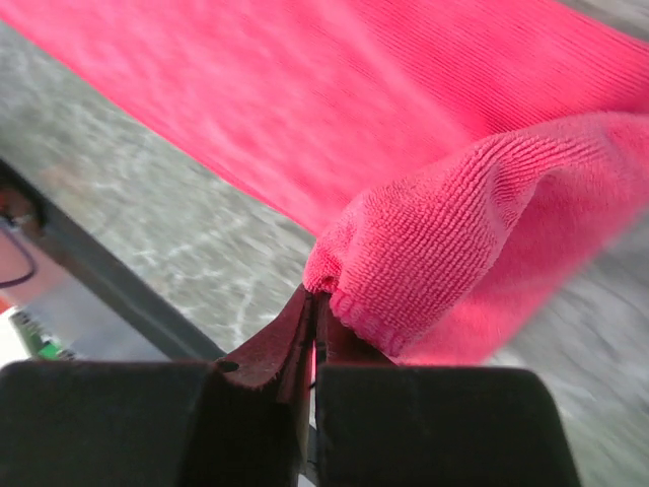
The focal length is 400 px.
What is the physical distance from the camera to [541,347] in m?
0.198

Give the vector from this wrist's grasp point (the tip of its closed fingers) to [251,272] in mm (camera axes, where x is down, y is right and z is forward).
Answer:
(4, -54, 143)

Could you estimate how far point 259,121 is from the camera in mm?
200

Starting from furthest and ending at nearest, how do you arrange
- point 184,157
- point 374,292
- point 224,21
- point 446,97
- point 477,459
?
point 184,157 → point 224,21 → point 446,97 → point 374,292 → point 477,459

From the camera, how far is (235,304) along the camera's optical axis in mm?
332

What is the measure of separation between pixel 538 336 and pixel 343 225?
0.128 m

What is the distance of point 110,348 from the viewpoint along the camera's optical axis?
611mm

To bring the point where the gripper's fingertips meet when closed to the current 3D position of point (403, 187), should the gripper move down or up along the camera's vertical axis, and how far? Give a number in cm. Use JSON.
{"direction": "up", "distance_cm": 3.5}

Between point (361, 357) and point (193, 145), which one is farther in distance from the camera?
point (193, 145)

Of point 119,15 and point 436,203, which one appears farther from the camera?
point 119,15

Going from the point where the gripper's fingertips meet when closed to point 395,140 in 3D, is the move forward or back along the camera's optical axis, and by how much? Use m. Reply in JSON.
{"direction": "forward", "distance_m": 0.024}

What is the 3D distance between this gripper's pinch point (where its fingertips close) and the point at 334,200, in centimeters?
7.2

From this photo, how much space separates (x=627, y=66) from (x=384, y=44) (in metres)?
0.079

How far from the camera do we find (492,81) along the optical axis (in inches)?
5.48

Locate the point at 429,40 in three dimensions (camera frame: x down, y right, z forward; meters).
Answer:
(-0.072, 0.035, 0.141)

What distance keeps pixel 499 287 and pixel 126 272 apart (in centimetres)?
37.2

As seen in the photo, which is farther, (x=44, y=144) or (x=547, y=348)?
(x=44, y=144)

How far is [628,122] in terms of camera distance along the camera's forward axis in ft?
0.390

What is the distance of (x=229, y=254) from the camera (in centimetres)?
29.3

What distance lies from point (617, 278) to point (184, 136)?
0.755ft

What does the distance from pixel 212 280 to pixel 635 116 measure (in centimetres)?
29.2

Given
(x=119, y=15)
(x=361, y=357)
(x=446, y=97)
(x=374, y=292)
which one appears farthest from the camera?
(x=119, y=15)

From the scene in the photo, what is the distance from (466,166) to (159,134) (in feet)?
0.668

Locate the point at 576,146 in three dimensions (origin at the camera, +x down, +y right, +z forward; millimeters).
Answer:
(-28, 73, 118)

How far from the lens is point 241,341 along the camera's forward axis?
0.367 metres

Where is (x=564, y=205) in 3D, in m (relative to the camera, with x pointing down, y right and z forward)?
(-0.013, 0.082, 0.140)

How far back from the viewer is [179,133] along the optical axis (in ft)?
0.772
